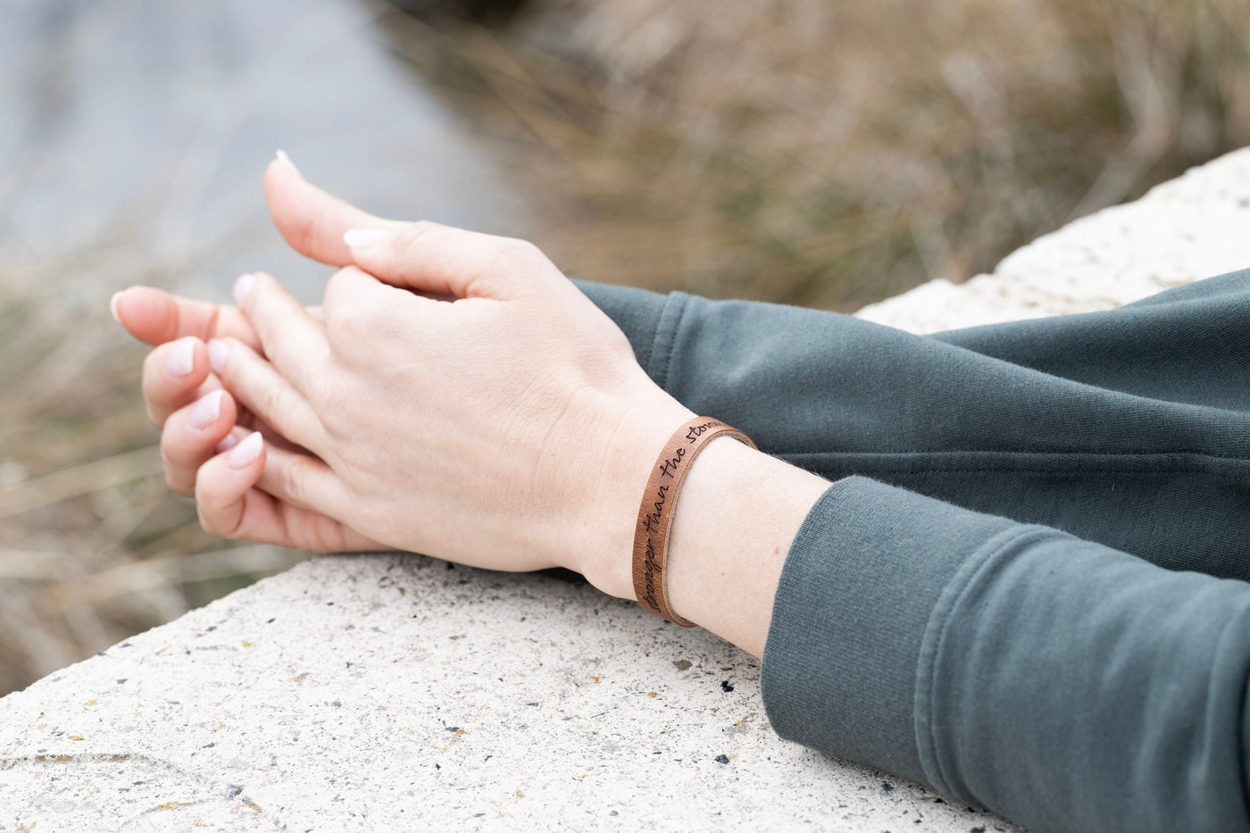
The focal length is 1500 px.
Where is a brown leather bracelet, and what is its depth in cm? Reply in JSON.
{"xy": [664, 509], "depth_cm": 47.0}
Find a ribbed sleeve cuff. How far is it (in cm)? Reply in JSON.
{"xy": [862, 620], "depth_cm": 42.4}
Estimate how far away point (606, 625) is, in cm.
52.2
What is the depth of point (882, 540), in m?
0.431
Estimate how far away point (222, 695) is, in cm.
48.3
